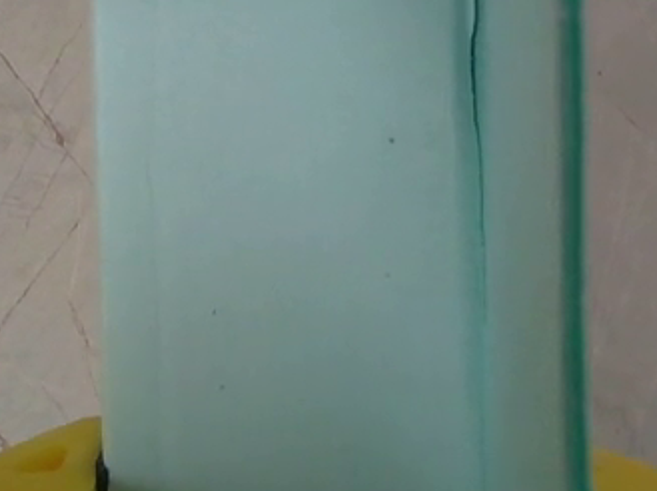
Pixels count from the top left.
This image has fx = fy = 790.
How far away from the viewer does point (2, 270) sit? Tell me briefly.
From where the picture was taken, point (2, 270) is about 16.6 centimeters away.
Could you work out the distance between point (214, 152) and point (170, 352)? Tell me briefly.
A straight line from point (214, 152) to point (170, 352) would be 1.9 centimeters long.
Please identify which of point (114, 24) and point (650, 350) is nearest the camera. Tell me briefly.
In the depth comparison of point (114, 24) and point (650, 350), the closer one is point (114, 24).
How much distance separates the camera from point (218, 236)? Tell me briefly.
The z-distance from the camera to point (218, 236) is 7.2 centimeters.
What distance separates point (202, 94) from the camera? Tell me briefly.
In camera coordinates, point (202, 94) has a depth of 7.1 centimeters.
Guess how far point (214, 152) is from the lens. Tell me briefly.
The range from the camera to point (214, 152) is 7.1 centimeters.
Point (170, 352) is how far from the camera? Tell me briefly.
Point (170, 352) sits 7.3 centimeters from the camera.
